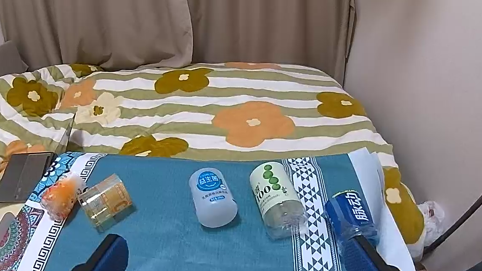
If a robot misplaced the dark blue cup at column 353, row 217 onto the pale blue cup at column 214, row 198's location, which direction in the image fixes it, left or right? Answer: Right
If you're looking at the dark blue cup at column 353, row 217 in the image and want to look at the yellow-orange cup at column 105, row 203 next, which way do you shift your gaze, right or left? Answer: Left
Scanning the picture left to right like English text, which would you reach first, the pale blue cup at column 214, row 198 or the orange-and-white cup at column 62, row 196? Answer: The orange-and-white cup
When adding a border on one side to centre the yellow-orange cup at column 105, row 203, which side gets the border, right or left? Answer: Left
